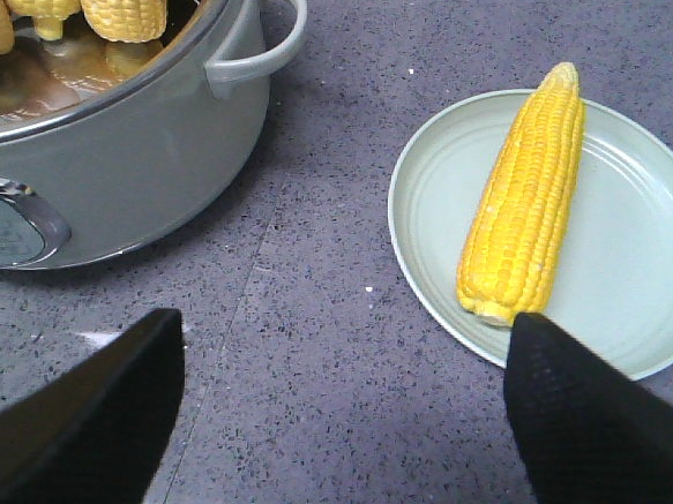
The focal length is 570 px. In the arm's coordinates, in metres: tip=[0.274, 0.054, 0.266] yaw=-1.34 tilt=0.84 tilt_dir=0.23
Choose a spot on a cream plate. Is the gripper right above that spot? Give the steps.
Cream plate: at (636, 293)
Spot straight below the gripper: (341, 444)
Error right in the picture ≈ 0.173 m
Error up in the picture ≈ 0.086 m
Picture right, in the arm's axes = (cos(yaw), sin(yaw)) = (cos(-1.34), sin(-1.34)) = (0.229, -0.973)
Picture up, in the arm's axes = (-sin(yaw), cos(yaw)) = (0.973, 0.229)
Move = error right × picture right + error up × picture up = 0.173 × (0.229, -0.973) + 0.086 × (0.973, 0.229) = (0.123, -0.149) m
New position = tip + move = (0.274, 0.054) + (0.123, -0.149) = (0.397, -0.095) m
Length of the move = √(0.123² + (-0.149)²) = 0.193 m
Lined up (within 0.02 m)? 0.193 ≥ 0.02, so no
